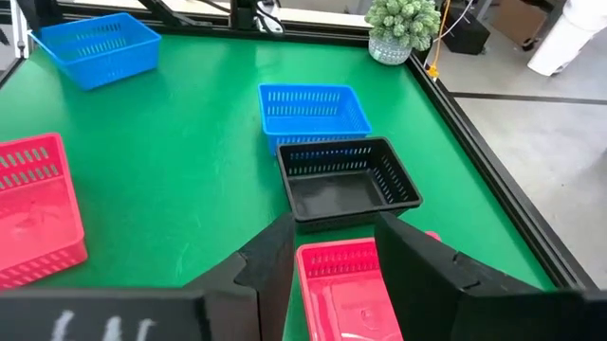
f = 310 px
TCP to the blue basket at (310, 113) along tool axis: 0.405 m
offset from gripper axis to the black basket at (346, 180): right: 0.046 m; down: 0.101 m
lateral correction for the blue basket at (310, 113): left: 0.002 m
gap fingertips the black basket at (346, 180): 0.317 m
